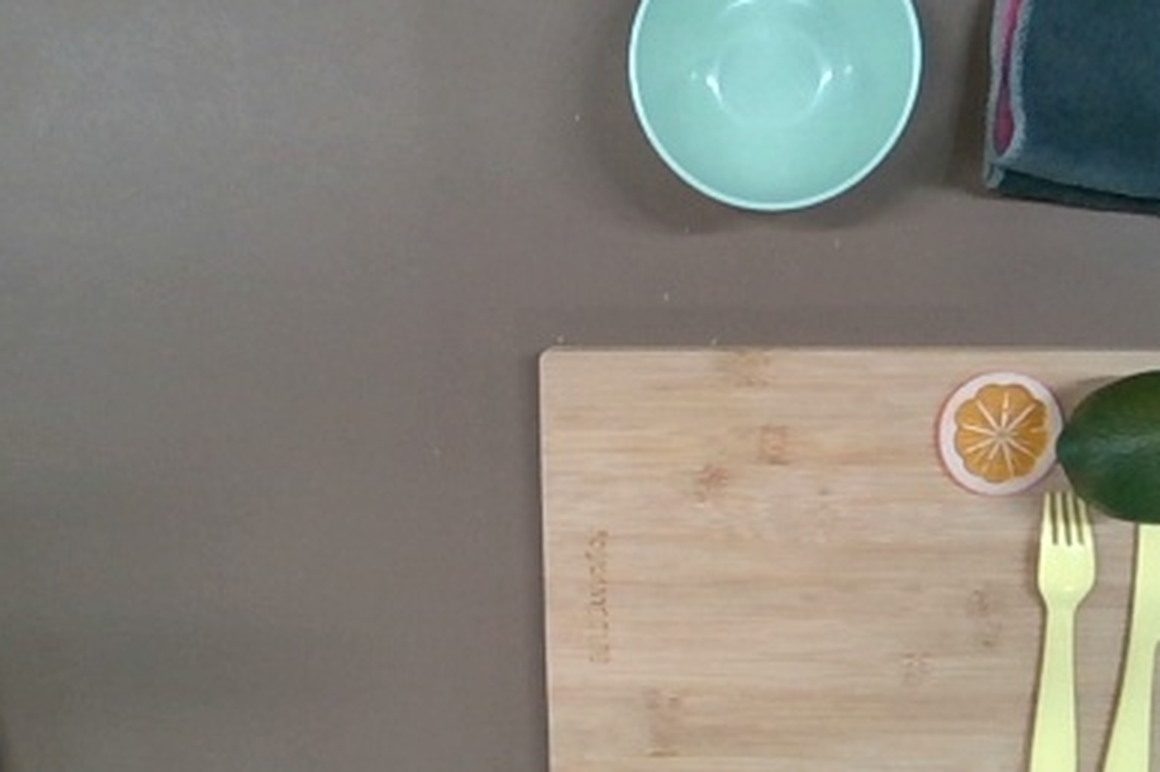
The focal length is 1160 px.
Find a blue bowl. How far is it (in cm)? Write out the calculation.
Pixel: (773, 28)
Edges: (630, 59), (919, 59)
Size in the image = 919 - 630 = 289 px
Real size: about 12.1 cm
Depth = focal length * real size / size in the image = 1160 * 12.1 / 289 = 48.6 cm
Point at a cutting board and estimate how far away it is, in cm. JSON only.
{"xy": [794, 624], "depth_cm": 56.6}
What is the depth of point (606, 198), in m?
0.546
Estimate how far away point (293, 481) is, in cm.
58.1
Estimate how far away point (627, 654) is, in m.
0.574
